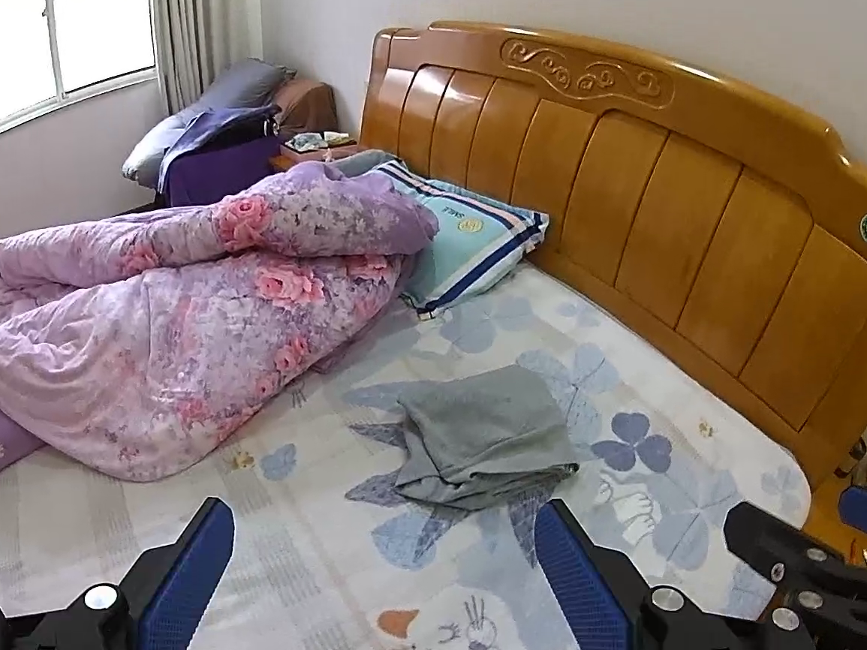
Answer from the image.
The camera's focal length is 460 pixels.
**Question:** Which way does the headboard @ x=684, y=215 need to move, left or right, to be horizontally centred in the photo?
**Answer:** left

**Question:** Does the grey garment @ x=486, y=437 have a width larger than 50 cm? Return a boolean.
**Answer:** False

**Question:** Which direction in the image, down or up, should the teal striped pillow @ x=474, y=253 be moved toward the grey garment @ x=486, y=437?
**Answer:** down

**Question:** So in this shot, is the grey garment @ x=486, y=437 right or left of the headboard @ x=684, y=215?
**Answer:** left

